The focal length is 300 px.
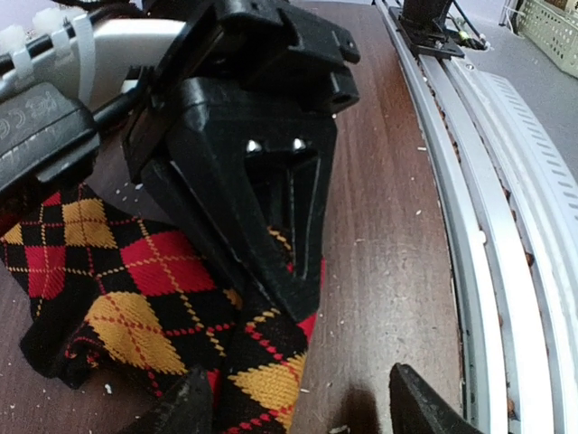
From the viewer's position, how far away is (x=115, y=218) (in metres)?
0.140

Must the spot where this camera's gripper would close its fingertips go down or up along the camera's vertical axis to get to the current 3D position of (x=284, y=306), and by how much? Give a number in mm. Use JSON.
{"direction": "up", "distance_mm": 25}

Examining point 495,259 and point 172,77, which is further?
point 495,259

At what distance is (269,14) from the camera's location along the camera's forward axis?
0.225 ft

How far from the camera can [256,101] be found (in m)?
0.090

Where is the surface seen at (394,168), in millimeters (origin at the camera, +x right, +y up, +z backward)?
(60, 35, -181)

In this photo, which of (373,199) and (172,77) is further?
(373,199)

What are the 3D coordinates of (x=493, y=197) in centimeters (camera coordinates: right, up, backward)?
(12.6, 1.8, -16.6)

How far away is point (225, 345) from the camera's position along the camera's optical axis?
109mm

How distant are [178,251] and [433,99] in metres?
0.243

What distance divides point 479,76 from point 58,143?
361 millimetres

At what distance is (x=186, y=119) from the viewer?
7.6 centimetres

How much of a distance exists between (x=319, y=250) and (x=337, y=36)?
0.078 meters

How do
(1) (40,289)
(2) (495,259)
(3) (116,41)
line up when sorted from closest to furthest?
(3) (116,41), (1) (40,289), (2) (495,259)

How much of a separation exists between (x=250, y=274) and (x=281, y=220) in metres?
0.025

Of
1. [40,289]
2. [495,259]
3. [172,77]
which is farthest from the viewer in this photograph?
[495,259]

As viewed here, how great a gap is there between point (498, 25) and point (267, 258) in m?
0.678

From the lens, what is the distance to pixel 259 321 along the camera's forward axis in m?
0.097

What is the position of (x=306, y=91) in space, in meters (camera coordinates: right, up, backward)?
(0.003, 0.048, -0.102)

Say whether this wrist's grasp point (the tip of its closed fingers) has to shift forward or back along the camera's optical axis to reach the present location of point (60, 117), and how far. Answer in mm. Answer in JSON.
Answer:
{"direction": "back", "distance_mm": 37}

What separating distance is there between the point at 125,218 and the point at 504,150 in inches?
10.21

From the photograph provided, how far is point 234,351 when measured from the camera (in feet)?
0.315

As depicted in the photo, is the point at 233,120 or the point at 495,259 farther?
the point at 495,259

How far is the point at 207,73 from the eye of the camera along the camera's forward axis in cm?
8.2

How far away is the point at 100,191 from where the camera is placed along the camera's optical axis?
0.174 m

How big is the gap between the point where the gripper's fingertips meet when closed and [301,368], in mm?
4

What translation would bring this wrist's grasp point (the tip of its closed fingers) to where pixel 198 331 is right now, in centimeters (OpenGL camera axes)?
(-4.0, 1.1, -1.7)
